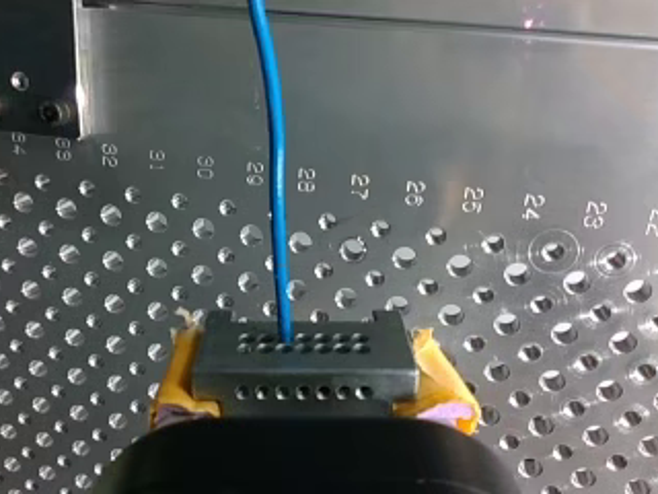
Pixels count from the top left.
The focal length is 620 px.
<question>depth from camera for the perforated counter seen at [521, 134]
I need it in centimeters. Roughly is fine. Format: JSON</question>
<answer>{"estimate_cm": 21}</answer>
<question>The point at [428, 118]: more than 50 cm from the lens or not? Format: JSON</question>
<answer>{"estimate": false}</answer>
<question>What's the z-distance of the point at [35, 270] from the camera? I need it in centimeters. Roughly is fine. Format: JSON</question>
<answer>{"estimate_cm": 26}</answer>
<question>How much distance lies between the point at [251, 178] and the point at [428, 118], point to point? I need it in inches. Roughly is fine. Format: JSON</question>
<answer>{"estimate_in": 3}</answer>
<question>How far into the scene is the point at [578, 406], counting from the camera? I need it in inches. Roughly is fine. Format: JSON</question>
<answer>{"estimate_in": 9}</answer>
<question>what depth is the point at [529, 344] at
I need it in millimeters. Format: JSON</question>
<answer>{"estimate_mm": 235}</answer>
